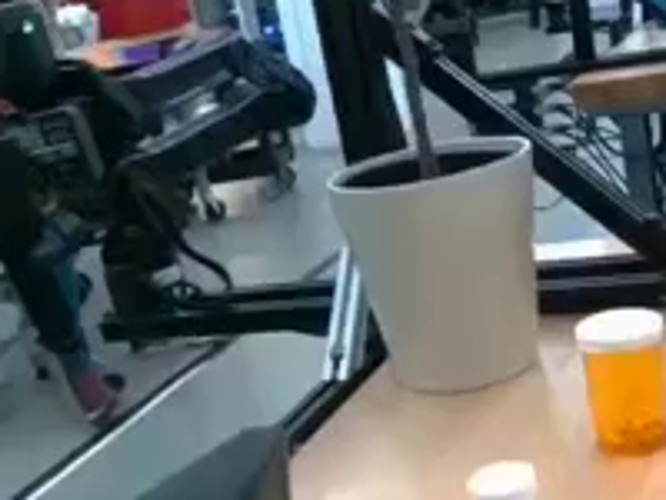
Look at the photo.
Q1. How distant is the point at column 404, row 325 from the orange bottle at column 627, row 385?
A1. 0.177m.

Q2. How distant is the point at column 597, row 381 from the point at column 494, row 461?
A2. 0.067m.

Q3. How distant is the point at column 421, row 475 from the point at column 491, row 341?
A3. 0.138m.

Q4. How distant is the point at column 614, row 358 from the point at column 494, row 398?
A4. 0.111m.

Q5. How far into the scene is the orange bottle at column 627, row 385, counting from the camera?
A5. 0.522m.

